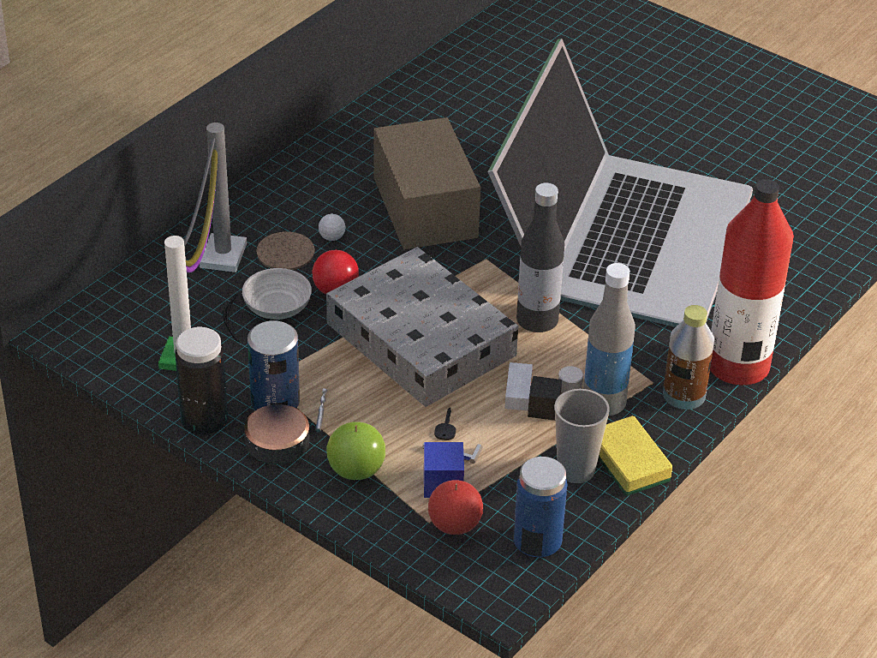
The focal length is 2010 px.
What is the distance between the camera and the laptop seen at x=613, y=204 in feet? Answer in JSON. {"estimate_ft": 10.0}
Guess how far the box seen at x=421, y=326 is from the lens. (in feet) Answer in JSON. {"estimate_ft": 9.0}
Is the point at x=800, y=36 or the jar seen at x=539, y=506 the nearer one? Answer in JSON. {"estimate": "jar seen at x=539, y=506"}
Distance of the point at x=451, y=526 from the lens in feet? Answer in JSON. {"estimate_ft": 8.2}
